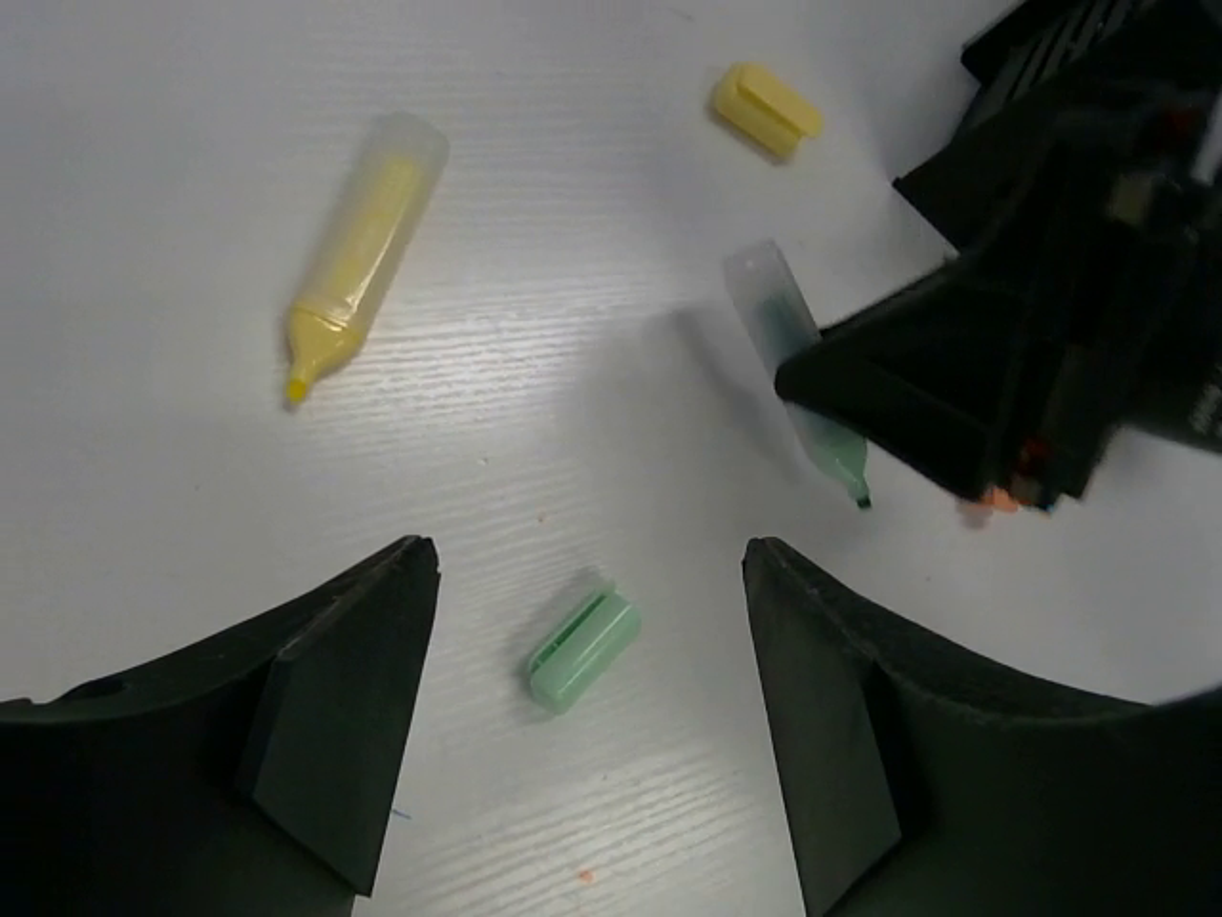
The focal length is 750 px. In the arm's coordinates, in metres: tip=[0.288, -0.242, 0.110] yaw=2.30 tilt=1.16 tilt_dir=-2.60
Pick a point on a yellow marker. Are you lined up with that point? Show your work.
Yellow marker: at (401, 167)
Where the gripper would land if lowered straight down: (476, 587)
Offset right in the picture ≈ -0.034 m
Offset up in the picture ≈ 0.132 m
Picture right, in the arm's axes = (cos(yaw), sin(yaw)) = (cos(2.30), sin(2.30)) = (-0.666, 0.746)
Picture up, in the arm's axes = (-sin(yaw), cos(yaw)) = (-0.746, -0.666)
Move = offset right × picture right + offset up × picture up = -0.034 × (-0.666, 0.746) + 0.132 × (-0.746, -0.666) = (-0.076, -0.113) m
Goal = tip + move = (0.288, -0.242) + (-0.076, -0.113) = (0.212, -0.355) m
Length of the move = √((-0.076)² + (-0.113)²) = 0.136 m
Lined up (within 0.02 m)? 0.136 ≥ 0.02, so no
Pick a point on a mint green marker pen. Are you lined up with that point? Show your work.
Mint green marker pen: at (760, 285)
Where the gripper would land if lowered straight down: (476, 587)
Offset right in the picture ≈ 0.095 m
Offset up in the picture ≈ 0.109 m
Picture right, in the arm's axes = (cos(yaw), sin(yaw)) = (cos(2.30), sin(2.30)) = (-0.666, 0.746)
Picture up, in the arm's axes = (-sin(yaw), cos(yaw)) = (-0.746, -0.666)
Move = offset right × picture right + offset up × picture up = 0.095 × (-0.666, 0.746) + 0.109 × (-0.746, -0.666) = (-0.145, -0.002) m
Goal = tip + move = (0.288, -0.242) + (-0.145, -0.002) = (0.143, -0.244) m
Length of the move = √((-0.145)² + (-0.002)²) = 0.145 m
Lined up (within 0.02 m)? 0.145 ≥ 0.02, so no
